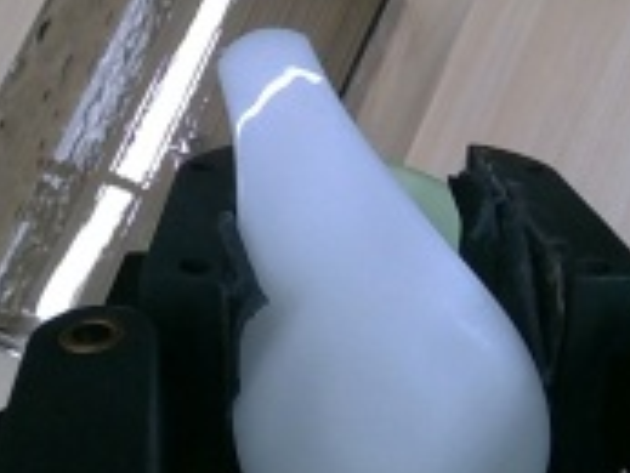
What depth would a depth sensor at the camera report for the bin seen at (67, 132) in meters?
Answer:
0.438
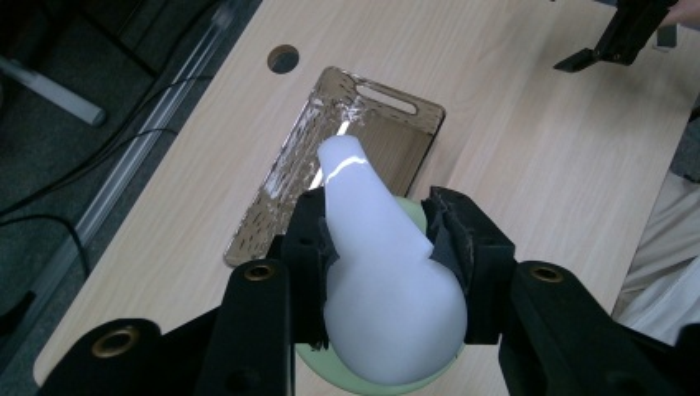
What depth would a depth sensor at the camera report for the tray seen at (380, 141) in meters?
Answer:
0.479
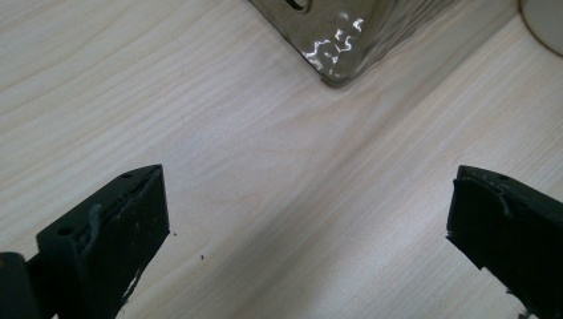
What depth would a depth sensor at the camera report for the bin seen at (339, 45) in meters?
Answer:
0.139
